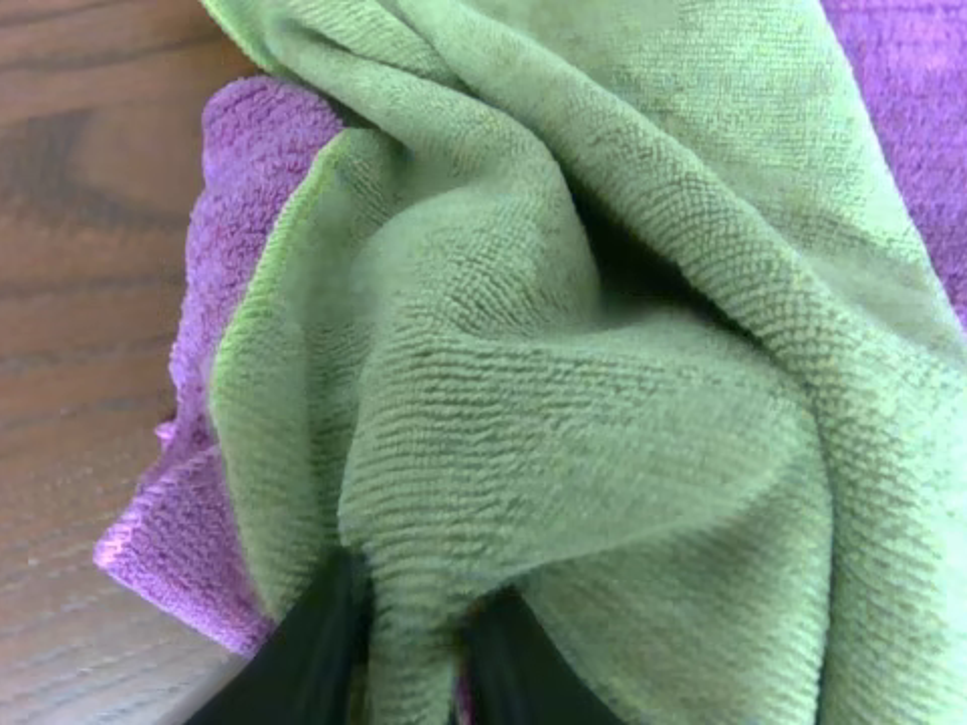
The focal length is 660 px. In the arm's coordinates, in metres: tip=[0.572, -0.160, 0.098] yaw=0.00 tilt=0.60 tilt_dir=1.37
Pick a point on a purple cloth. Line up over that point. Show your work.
Purple cloth: at (953, 59)
Going straight down, the gripper lands at: (407, 599)
Error right in the image ≈ 0.160 m
Error up in the image ≈ 0.132 m
Image right, in the arm's axes = (cos(yaw), sin(yaw)) = (cos(0.00), sin(0.00)) = (1.000, 0.000)
Image up, in the arm's axes = (-sin(yaw), cos(yaw)) = (0.000, 1.000)
Move = error right × image right + error up × image up = 0.160 × (1.000, 0.000) + 0.132 × (0.000, 1.000) = (0.160, 0.132) m
Goal = tip + move = (0.572, -0.160) + (0.160, 0.132) = (0.732, -0.028) m
Length of the move = √(0.160² + 0.132²) = 0.207 m
Lined up before moving (within 0.02 m)? 0.207 ≥ 0.02, so no
